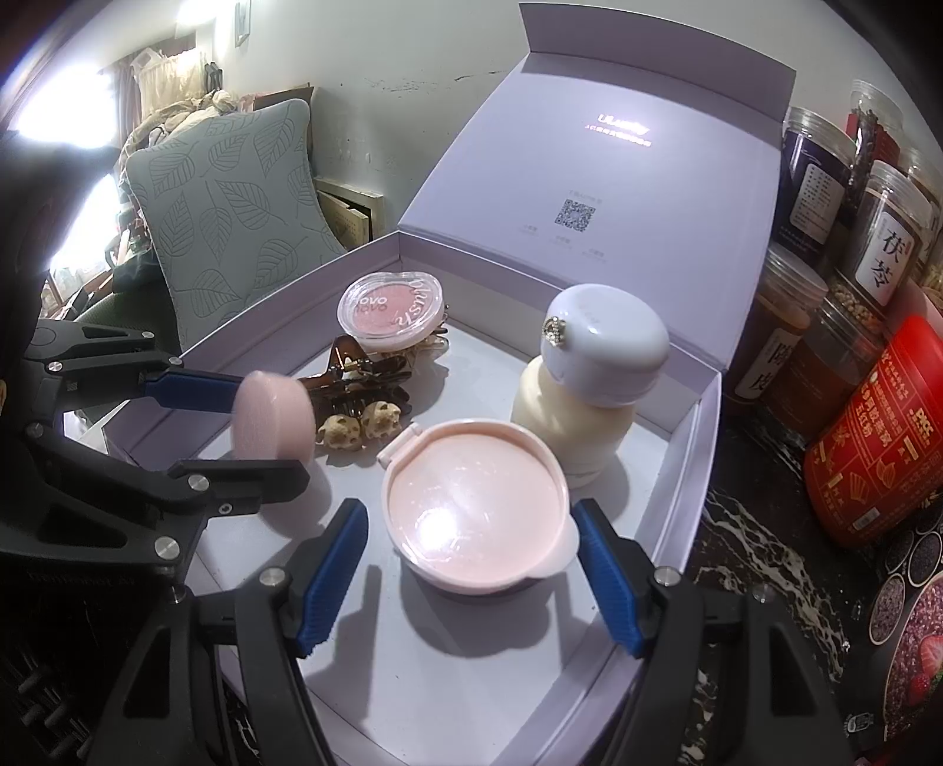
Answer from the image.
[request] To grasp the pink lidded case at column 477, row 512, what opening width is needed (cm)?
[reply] Just about 5.8 cm.
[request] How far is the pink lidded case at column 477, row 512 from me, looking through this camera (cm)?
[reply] It's roughly 10.8 cm from the lens.
